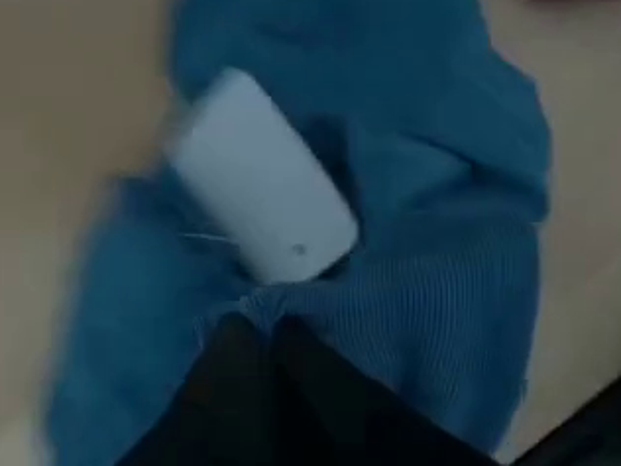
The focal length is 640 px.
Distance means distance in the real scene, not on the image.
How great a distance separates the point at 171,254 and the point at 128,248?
0.039 ft

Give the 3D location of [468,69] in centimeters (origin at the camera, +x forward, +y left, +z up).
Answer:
(15.2, -3.5, 3.7)

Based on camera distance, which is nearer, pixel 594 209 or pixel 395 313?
pixel 395 313

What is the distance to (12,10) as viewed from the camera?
0.504ft

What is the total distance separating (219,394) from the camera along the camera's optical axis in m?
0.074

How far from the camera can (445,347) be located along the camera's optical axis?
0.139m

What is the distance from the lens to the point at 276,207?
0.463 ft

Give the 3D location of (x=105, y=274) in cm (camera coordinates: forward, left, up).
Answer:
(15.2, 5.1, -1.0)

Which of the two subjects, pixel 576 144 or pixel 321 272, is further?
pixel 576 144

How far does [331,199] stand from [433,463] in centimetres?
8.4

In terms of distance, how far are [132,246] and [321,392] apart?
8.6 cm

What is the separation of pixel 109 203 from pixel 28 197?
2.2cm

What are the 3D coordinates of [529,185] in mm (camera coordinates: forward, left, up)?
(157, -50, 11)

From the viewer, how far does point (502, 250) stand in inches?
5.78

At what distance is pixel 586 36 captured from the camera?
0.580 ft

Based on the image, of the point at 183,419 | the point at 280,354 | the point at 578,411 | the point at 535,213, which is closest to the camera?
the point at 183,419

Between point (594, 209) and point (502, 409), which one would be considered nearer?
point (502, 409)

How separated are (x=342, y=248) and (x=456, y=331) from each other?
2.9 cm

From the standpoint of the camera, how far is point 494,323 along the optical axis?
0.147 metres

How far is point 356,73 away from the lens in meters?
0.148

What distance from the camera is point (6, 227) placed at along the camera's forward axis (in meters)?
0.166

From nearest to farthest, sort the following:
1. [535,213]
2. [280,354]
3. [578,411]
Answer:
[280,354]
[535,213]
[578,411]

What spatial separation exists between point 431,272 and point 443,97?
0.041m
